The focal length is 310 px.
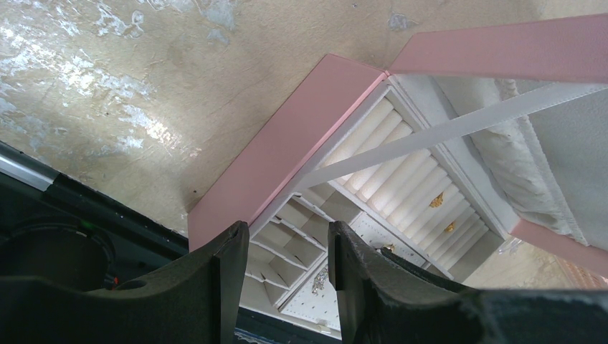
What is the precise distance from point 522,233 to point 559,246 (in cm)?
3.0

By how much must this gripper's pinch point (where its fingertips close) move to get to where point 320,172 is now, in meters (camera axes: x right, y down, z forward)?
(0.014, -0.026, 0.017)

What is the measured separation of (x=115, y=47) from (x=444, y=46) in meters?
0.185

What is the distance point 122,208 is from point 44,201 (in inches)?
1.80

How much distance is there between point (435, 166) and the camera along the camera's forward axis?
0.759ft

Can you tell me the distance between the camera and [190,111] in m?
0.215

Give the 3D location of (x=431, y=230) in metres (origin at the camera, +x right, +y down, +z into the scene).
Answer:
(0.108, 0.048, 0.268)

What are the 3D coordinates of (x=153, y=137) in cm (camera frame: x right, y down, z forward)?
(-10.8, -2.6, 21.4)

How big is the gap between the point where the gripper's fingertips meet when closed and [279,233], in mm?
87

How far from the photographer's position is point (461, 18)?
0.848 feet

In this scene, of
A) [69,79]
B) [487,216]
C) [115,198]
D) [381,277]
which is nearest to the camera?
[381,277]

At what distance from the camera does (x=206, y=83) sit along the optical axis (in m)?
0.211

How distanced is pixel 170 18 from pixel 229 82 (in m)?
0.051

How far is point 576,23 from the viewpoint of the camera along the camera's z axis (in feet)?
0.344

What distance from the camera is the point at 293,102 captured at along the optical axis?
0.224 m

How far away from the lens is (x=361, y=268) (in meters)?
0.087

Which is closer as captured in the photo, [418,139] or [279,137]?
[418,139]

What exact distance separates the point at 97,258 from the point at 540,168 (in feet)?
0.960

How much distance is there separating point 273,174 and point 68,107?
133 millimetres

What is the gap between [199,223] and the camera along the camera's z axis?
22.7 cm

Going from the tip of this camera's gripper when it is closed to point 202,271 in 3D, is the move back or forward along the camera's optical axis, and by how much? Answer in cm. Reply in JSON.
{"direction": "back", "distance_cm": 6.4}

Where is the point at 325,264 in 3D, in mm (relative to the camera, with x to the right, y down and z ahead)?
(12, 65, 223)

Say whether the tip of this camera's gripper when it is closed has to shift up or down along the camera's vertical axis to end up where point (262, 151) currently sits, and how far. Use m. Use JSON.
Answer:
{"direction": "up", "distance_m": 0.041}

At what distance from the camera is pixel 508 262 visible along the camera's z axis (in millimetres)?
500

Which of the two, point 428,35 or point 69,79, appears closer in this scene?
point 428,35

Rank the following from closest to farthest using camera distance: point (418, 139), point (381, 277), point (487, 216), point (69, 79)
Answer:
point (381, 277) → point (418, 139) → point (69, 79) → point (487, 216)

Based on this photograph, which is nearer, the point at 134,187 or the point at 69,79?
the point at 69,79
